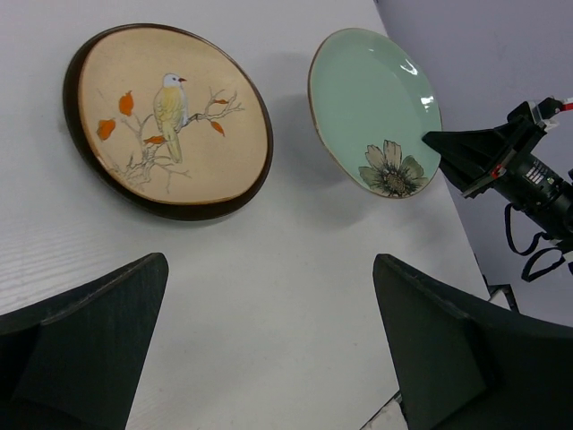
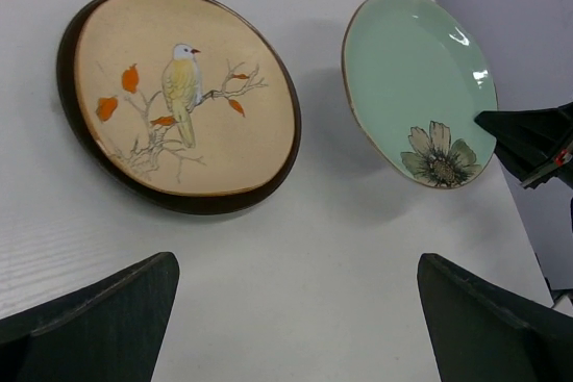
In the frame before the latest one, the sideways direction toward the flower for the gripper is right.
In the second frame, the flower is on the right.
